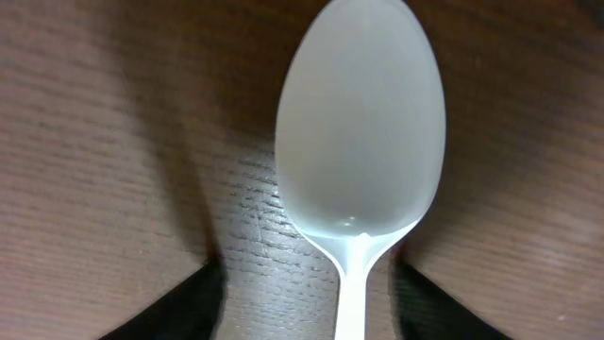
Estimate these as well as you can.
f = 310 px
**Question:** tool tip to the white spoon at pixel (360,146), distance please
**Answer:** The white spoon at pixel (360,146) lies roughly 0.051m from the fingertips.

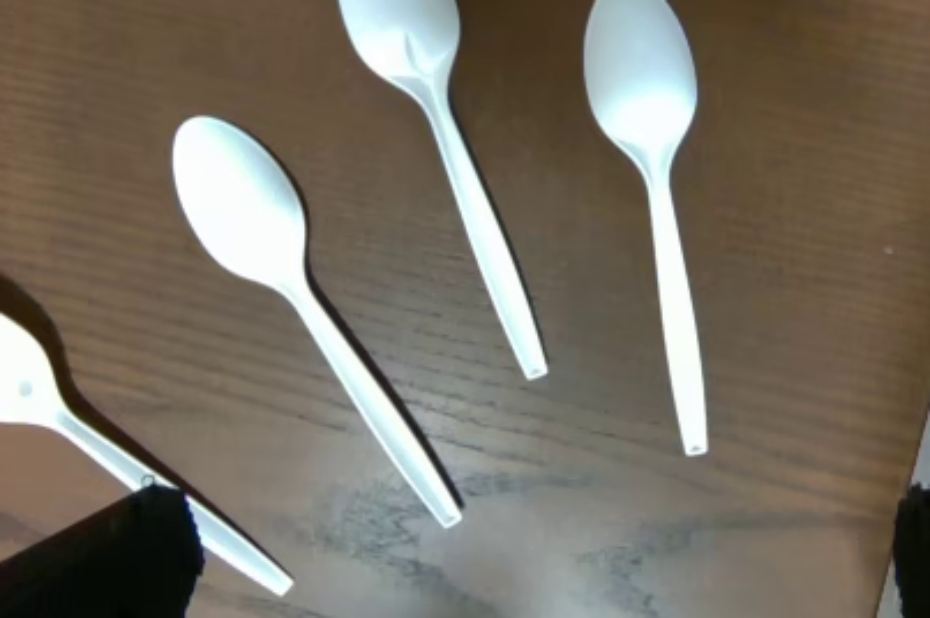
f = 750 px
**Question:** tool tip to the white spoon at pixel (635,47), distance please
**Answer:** The white spoon at pixel (635,47) lies roughly 0.193m from the fingertips.

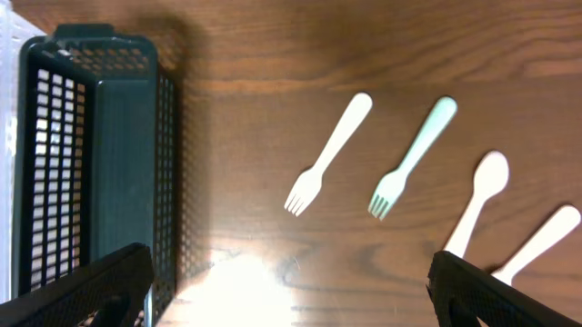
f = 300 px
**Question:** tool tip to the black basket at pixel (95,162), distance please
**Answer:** The black basket at pixel (95,162) lies roughly 0.339m from the fingertips.

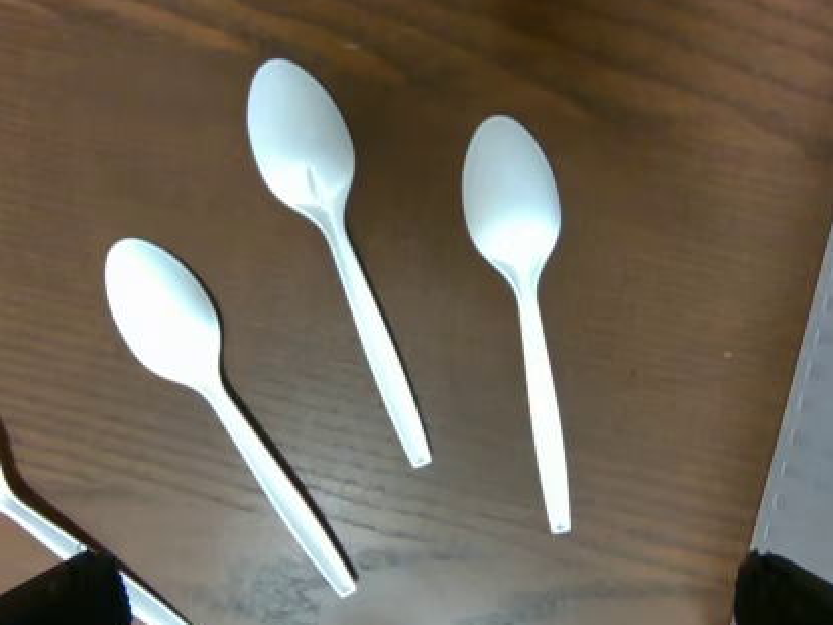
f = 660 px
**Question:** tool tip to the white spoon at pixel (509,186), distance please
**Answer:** The white spoon at pixel (509,186) lies roughly 0.191m from the fingertips.

